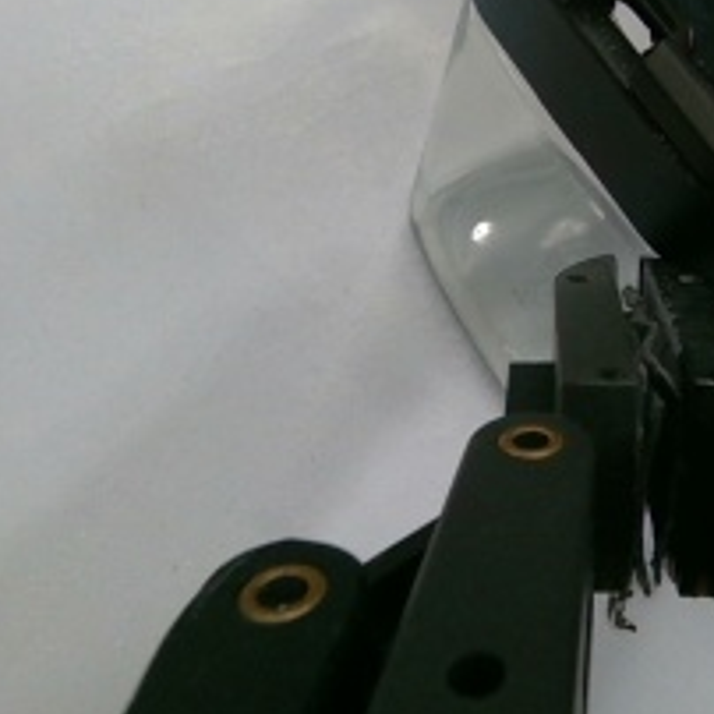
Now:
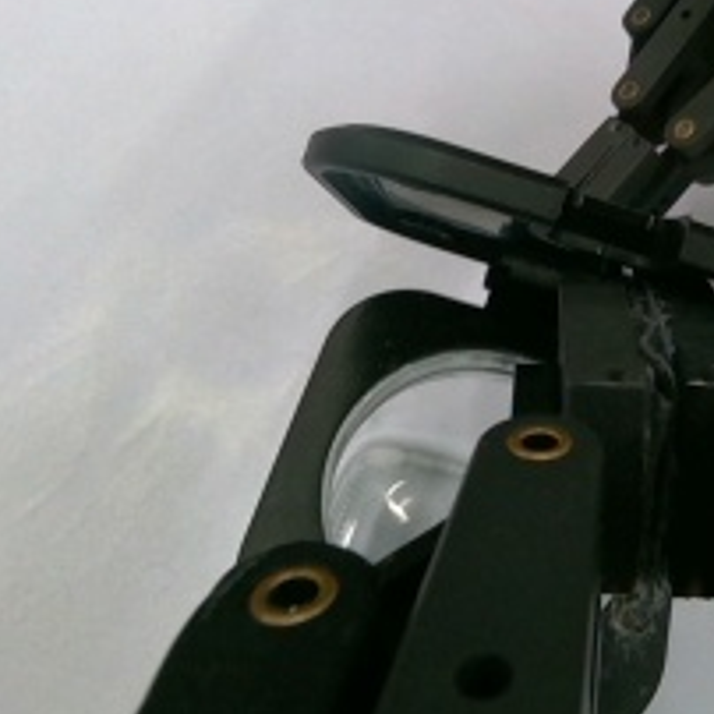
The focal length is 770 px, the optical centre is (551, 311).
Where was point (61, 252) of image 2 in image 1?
out of view
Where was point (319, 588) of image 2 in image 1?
on the gripper
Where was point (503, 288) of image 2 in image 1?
moved
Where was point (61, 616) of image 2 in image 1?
[243, 165]
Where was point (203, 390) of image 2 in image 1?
[417, 30]
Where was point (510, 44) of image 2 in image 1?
out of view
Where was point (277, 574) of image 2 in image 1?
on the gripper
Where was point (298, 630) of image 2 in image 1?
on the gripper
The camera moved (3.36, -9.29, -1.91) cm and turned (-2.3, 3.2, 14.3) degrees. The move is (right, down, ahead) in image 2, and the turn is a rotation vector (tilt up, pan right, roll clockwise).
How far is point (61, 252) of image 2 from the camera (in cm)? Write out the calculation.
In image 1: out of view, so can't triangulate
Depth by eye ≈ 22.8 cm
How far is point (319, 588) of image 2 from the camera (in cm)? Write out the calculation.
In image 1: it moves with the camera, so can't triangulate
Depth by eye ≈ 6.1 cm
